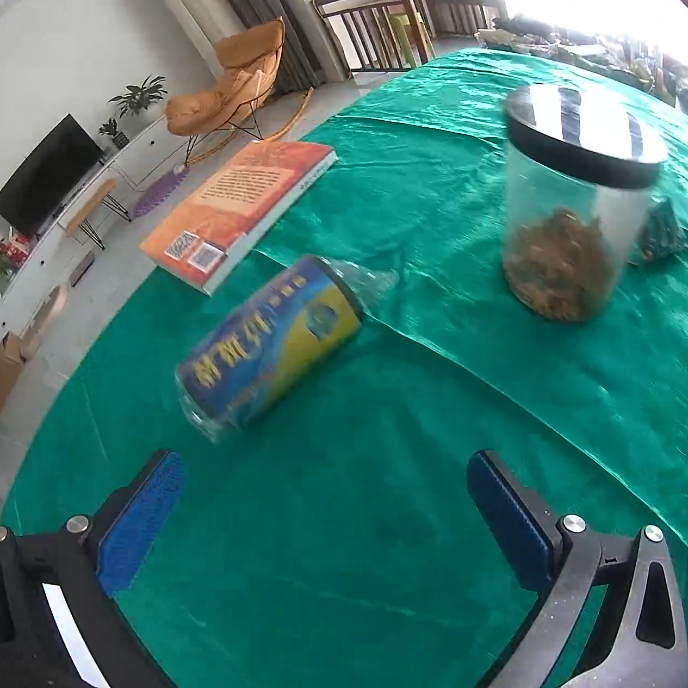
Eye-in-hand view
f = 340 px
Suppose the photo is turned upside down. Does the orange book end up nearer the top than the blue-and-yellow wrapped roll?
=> no
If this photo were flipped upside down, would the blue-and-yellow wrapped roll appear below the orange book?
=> no
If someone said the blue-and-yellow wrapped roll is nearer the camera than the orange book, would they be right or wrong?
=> right
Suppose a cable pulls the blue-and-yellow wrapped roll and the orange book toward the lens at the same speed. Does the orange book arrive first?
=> no
